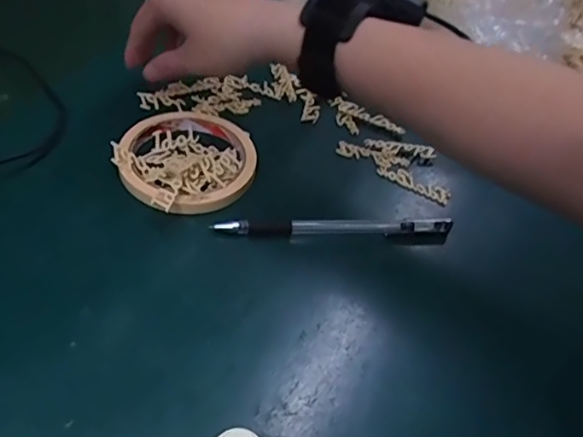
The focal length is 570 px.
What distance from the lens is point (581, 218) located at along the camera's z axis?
30.2 cm

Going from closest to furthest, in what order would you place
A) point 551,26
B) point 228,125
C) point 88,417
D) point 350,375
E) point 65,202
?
point 88,417 < point 350,375 < point 65,202 < point 228,125 < point 551,26

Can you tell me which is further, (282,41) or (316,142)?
(316,142)

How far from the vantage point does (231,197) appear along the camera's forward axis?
0.381 m

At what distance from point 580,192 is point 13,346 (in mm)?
307

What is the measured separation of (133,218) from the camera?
363mm

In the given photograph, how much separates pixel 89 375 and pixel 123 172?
5.49 inches

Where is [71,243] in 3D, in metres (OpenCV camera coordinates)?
(-0.133, 0.015, 0.342)

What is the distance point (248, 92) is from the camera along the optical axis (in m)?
0.474

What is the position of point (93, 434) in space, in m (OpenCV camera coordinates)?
(-0.098, 0.106, 0.280)

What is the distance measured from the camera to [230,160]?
15.90 inches

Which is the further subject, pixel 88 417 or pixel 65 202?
pixel 65 202

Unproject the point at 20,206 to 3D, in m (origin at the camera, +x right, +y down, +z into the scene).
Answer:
(-0.170, -0.007, 0.357)

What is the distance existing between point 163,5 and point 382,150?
0.189 m

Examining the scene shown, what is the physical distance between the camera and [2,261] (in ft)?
1.093

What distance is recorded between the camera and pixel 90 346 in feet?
1.003

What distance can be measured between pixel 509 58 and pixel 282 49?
0.434 feet

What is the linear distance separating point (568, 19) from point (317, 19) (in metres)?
0.320

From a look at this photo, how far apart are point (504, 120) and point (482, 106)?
0.013 m

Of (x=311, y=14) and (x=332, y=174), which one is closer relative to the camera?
(x=311, y=14)

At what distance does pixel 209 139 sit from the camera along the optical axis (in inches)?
16.65

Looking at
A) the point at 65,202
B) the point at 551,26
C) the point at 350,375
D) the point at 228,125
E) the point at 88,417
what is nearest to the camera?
the point at 88,417

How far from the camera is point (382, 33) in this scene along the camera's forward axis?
0.326 meters
